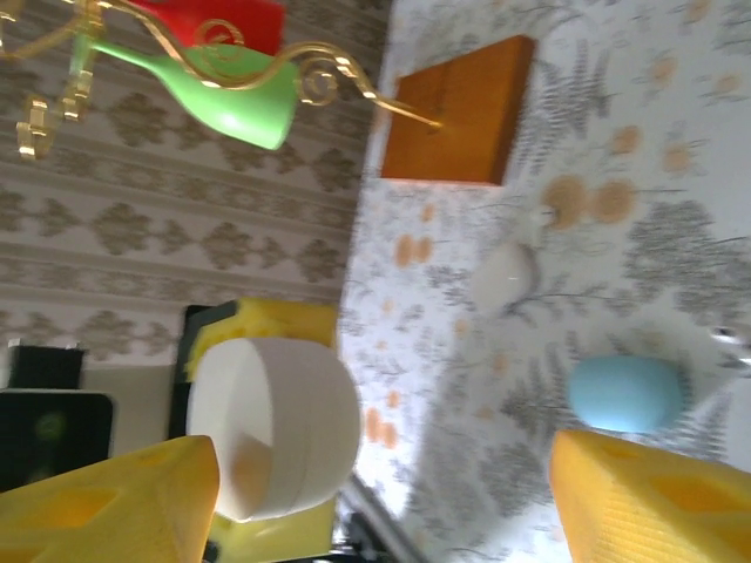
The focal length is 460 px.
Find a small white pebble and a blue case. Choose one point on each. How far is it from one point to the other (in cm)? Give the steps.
Small white pebble: pixel (505, 276), depth ~ 34.3 cm
Blue case: pixel (626, 393), depth ~ 23.9 cm
Difference across the image ~ 7.2 cm
Depth difference = 34.3 - 23.9 = 10.4 cm
Straight-line distance = sqrt(difference across the image**2 + depth difference**2) = sqrt(7.2**2 + 10.4**2) = 12.6 cm
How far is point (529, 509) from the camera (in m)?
0.317
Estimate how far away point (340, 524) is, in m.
0.555
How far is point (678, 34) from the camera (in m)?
0.267
